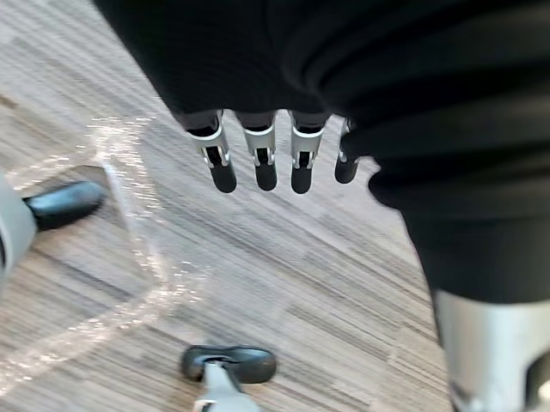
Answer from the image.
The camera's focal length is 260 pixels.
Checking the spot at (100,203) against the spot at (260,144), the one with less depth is the spot at (260,144).
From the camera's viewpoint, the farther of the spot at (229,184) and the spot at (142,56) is the spot at (229,184).
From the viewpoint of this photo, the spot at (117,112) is 493 millimeters away.
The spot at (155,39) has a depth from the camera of 78 millimeters.
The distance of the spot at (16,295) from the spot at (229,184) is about 506 millimeters.
